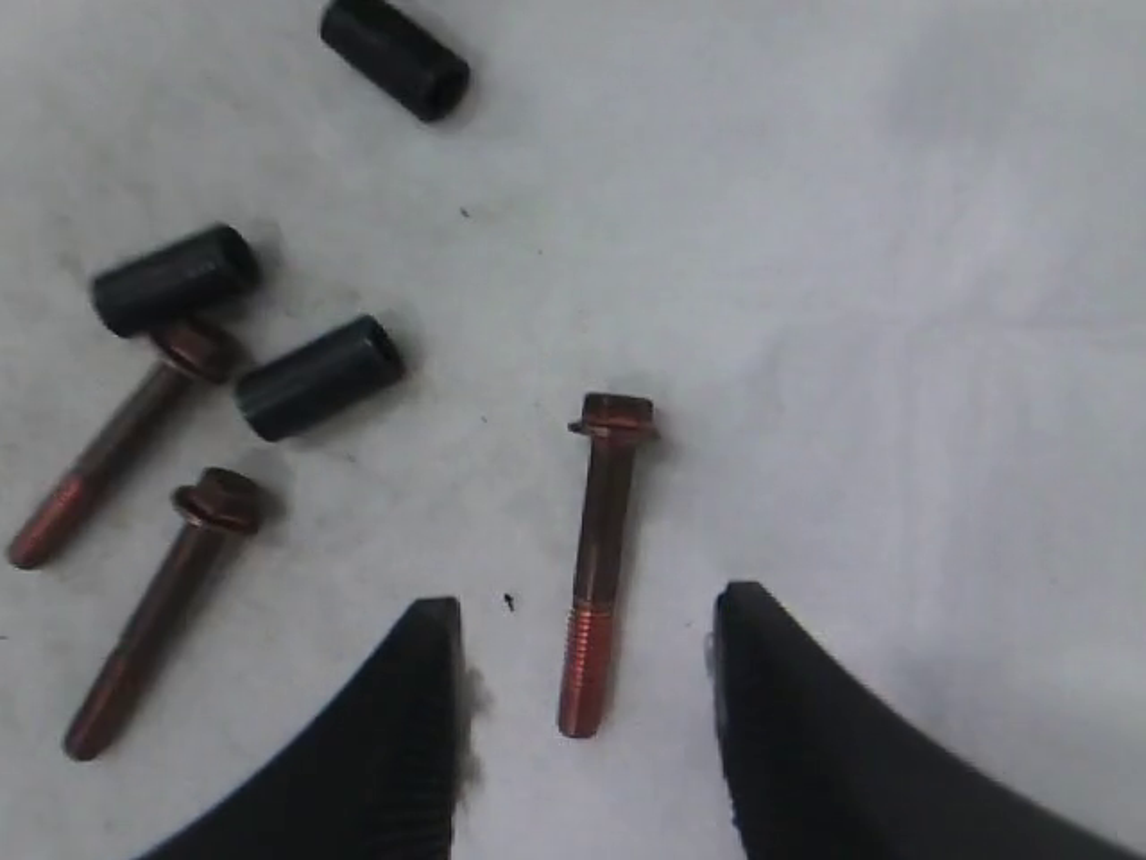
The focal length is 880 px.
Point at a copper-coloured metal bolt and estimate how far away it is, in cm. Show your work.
Pixel: (197, 350)
Edges: (13, 540), (217, 328)
Size in pixels = sqrt((217 - 13)^2 + (540 - 328)^2) = 294 px
True size: about 6.6 cm
Distance from the camera = focal length * true size / size in pixels = 880 * 6.6 / 294 = 19.8 cm
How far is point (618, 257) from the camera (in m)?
0.195
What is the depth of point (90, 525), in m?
0.202
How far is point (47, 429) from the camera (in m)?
0.205
